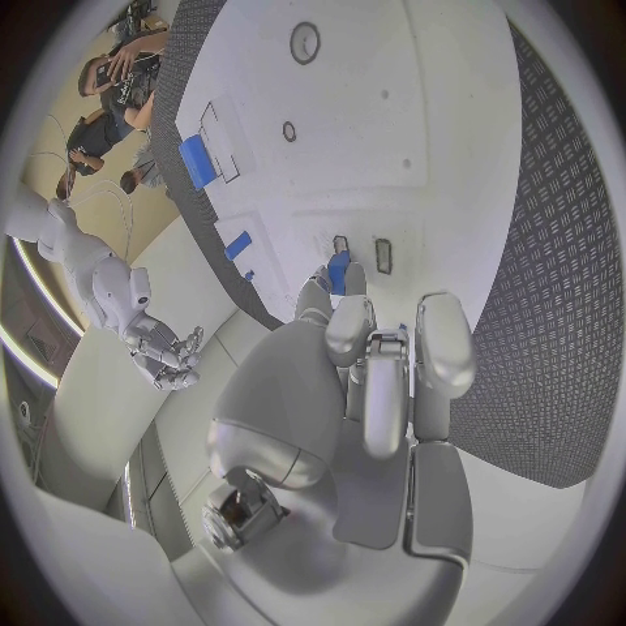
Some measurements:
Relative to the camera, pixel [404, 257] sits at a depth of 106mm.
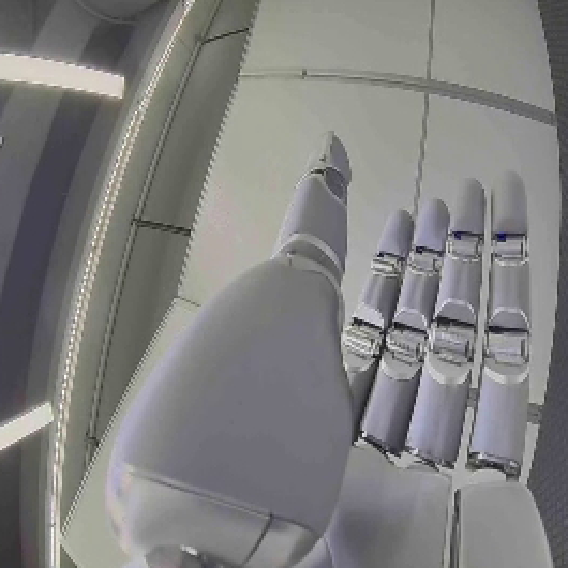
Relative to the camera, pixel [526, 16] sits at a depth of 731mm.
